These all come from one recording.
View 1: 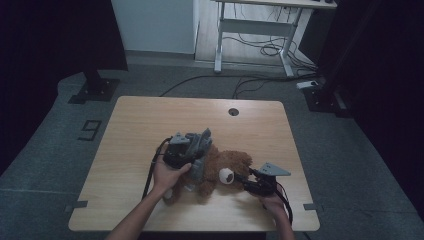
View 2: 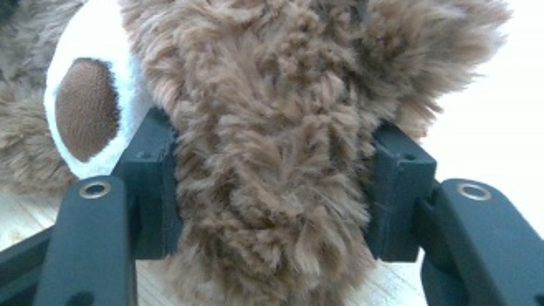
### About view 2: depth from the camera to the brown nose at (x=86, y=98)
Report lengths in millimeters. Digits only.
94

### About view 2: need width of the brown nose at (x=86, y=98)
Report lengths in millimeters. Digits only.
17

